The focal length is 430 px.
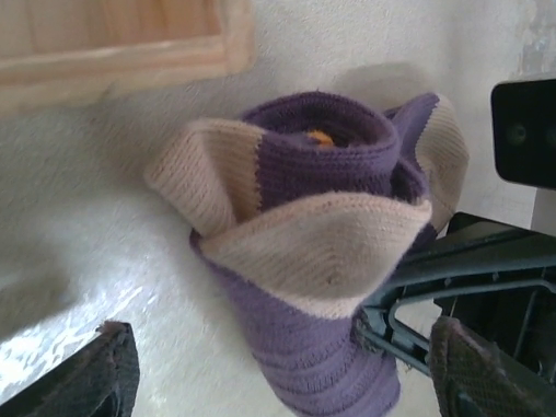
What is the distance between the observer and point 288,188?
0.10 metres

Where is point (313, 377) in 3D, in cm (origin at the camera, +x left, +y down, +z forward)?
(-1.0, 4.8, 12.4)

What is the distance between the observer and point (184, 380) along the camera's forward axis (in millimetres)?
137

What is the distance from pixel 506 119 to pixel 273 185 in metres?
0.12

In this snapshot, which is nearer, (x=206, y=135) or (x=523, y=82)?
(x=206, y=135)

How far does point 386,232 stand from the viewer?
0.09m

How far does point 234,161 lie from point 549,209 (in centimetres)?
14.5

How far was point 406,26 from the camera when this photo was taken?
0.17m

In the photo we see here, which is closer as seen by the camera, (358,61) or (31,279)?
(31,279)

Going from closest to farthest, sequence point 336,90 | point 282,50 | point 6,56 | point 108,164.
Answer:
point 6,56, point 108,164, point 282,50, point 336,90

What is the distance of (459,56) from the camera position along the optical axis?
0.679 ft

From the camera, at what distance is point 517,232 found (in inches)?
6.23

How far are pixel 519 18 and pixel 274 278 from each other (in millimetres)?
238

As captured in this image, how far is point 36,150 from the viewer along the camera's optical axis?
93mm

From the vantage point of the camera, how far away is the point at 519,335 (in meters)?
0.14

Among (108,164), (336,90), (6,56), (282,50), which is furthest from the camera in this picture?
(336,90)

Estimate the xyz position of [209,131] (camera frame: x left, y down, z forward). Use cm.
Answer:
(1.6, -1.8, 9.9)

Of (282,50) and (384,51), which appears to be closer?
(282,50)

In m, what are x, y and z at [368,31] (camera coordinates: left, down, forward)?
(-0.034, -0.067, 0.158)

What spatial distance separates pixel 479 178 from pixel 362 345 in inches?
6.59

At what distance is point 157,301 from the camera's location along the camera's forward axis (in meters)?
0.12

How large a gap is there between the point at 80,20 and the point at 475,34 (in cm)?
19.5

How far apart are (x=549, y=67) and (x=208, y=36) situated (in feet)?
1.03
